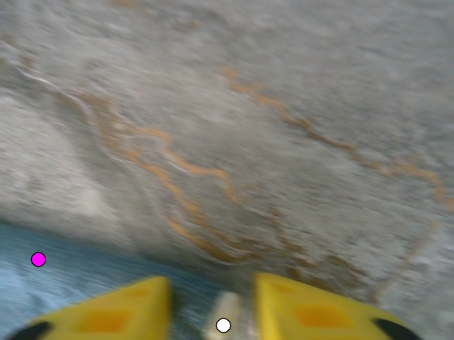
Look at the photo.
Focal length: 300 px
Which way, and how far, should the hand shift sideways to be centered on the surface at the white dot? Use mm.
3 mm right, approximately.
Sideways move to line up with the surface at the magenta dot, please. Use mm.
Approximately 67 mm left.
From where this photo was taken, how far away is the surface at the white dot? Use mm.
I'd say 89 mm.
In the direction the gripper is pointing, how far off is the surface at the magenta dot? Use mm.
Still 22 mm.
